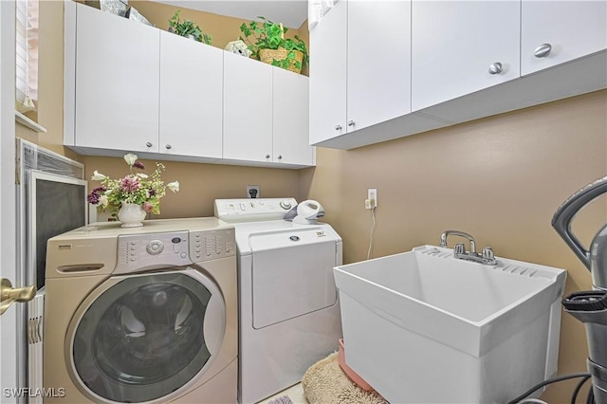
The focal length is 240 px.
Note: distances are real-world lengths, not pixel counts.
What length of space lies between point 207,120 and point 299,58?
1038 mm

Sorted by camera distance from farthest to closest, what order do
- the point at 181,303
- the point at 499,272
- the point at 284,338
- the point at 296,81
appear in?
the point at 296,81 > the point at 284,338 > the point at 181,303 > the point at 499,272

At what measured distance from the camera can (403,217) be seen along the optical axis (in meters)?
1.54

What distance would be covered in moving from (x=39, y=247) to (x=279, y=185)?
1.70 m

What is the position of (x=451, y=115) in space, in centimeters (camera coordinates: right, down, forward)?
(70, -41, 114)

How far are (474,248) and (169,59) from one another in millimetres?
2071

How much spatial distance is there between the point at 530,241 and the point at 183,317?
64.3 inches

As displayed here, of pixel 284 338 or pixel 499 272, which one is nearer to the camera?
pixel 499 272

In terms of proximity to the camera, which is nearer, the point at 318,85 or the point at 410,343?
the point at 410,343

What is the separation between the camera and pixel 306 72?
2.32 metres

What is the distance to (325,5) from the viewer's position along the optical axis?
60.8 inches

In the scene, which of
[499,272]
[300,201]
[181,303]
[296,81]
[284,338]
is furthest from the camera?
[300,201]

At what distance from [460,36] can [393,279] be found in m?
1.06

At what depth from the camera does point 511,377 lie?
2.21 feet

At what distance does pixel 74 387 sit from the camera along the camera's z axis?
3.27 feet

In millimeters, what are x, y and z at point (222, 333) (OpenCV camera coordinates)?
(-432, 701, 1292)

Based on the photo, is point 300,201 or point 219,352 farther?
point 300,201

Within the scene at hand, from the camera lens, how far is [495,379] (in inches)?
24.1

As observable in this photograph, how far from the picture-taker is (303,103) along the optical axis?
2139 millimetres

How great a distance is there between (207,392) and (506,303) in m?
1.46

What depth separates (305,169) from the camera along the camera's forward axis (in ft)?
7.99

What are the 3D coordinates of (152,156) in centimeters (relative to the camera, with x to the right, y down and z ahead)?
(-109, -32, 175)

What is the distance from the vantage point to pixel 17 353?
34.8 inches
